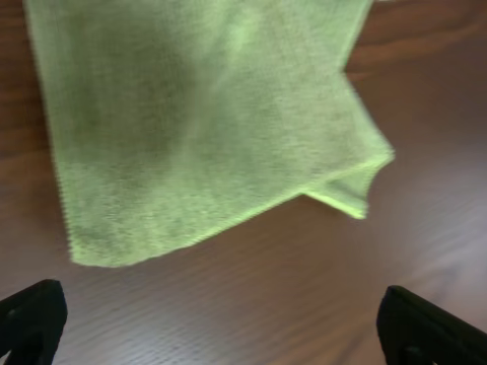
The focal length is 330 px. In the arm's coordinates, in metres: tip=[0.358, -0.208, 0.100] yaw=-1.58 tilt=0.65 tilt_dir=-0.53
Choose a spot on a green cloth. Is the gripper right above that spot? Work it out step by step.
Green cloth: pixel (211, 125)
Going straight down, the gripper lands at: (155, 256)
Offset right in the picture ≈ 0.034 m
Offset up in the picture ≈ 0.081 m
Picture right, in the arm's axes = (cos(yaw), sin(yaw)) = (cos(-1.58), sin(-1.58)) = (-0.009, -1.000)
Picture up, in the arm's axes = (-sin(yaw), cos(yaw)) = (1.000, -0.009)
Move = offset right * picture right + offset up * picture up = 0.034 * (-0.009, -1.000) + 0.081 * (1.000, -0.009) = (0.081, -0.035) m
Target = tip + move = (0.358, -0.208) + (0.081, -0.035) = (0.439, -0.243) m
Distance to move = sqrt(0.081^2 + (-0.035)^2) = 0.088 m
Lined up (within 0.02 m)? 0.088 >= 0.02, so no
